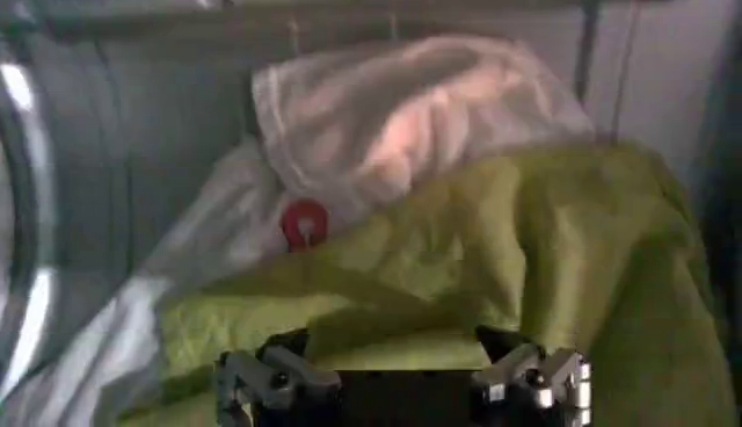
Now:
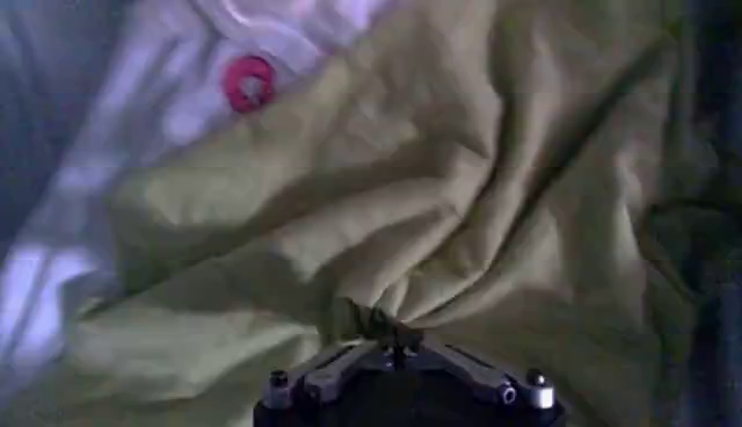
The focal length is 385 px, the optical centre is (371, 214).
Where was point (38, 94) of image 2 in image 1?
[128, 218]
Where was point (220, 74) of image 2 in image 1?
[281, 217]
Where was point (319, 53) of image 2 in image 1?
[366, 208]
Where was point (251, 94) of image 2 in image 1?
[305, 235]
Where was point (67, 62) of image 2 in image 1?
[157, 194]
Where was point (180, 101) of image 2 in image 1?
[243, 236]
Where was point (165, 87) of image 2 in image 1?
[233, 223]
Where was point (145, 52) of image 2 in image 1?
[222, 194]
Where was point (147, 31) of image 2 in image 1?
[227, 178]
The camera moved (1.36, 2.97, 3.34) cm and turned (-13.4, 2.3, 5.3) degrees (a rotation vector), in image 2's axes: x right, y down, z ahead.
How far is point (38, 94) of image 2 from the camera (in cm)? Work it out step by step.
Same point in image 1: (128, 218)
Lens distortion: small
Corrected for the turn = (128, 218) rotated by (13.4, -2.3, -5.3) degrees = (98, 150)
Disparity in x = 98 − 38 = 60 px
Pixels from centre = 98 − 371 = -273 px
Depth = (focal length × move right − pixels from centre × move ahead) ÷ disparity = (385 × 1.36 − (-273) × 3.34) ÷ 60 = (523.6 − (-911.82)) ÷ 60 = 1435.42 ÷ 60 = 23.9 cm
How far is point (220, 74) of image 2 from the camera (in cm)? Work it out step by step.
Same point in image 1: (281, 217)
Lens distortion: small
Corrected for the turn = (281, 217) rotated by (13.4, -2.3, -5.3) degrees = (259, 135)
Disparity in y = 135 − 74 = 61 px
Pixels from centre = 135 − 214 = -79 px
Depth = (focal length × move down − pixels from centre × move ahead) ÷ disparity = (385 × 2.97 − (-79) × 3.34) ÷ 61 = (1143.45 − (-263.86)) ÷ 61 = 1407.31 ÷ 61 = 23.1 cm
